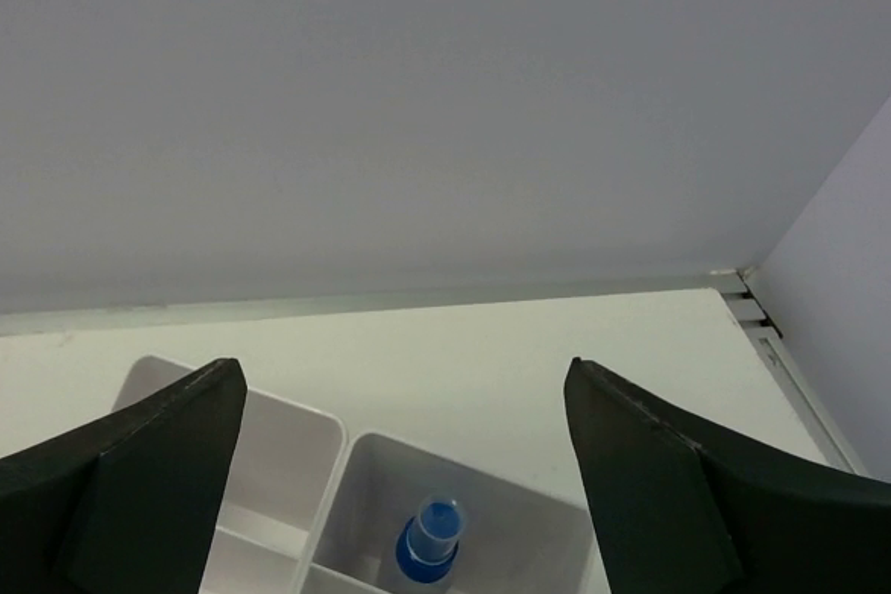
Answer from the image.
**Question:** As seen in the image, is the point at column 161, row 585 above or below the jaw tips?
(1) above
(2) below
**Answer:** (2) below

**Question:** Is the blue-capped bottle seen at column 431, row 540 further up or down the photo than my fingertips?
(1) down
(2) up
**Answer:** (1) down

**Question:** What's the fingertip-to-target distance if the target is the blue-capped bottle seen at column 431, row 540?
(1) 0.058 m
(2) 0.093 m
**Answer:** (2) 0.093 m

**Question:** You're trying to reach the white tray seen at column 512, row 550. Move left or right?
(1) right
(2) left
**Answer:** (1) right

